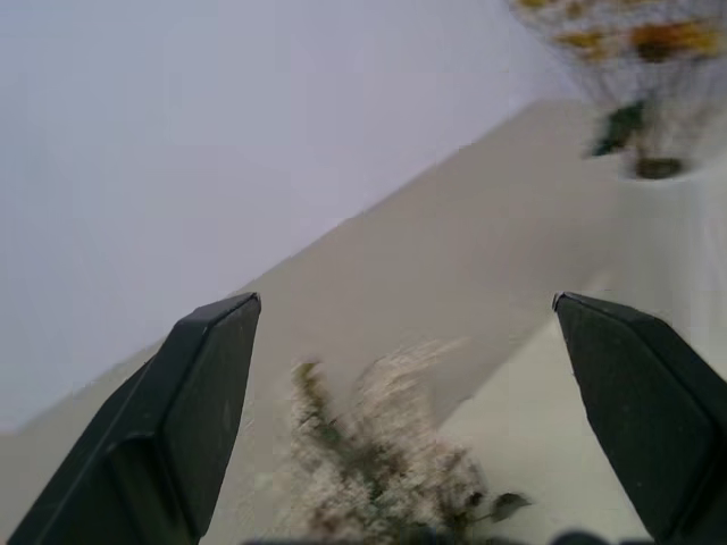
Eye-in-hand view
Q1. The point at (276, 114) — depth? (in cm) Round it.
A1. 61

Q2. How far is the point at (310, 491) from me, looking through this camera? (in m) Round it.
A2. 0.25

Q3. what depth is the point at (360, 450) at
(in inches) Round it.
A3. 10

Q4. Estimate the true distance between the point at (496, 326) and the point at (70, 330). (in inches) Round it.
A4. 20

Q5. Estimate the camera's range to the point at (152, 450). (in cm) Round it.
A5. 6

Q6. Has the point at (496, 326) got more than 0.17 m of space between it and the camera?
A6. yes

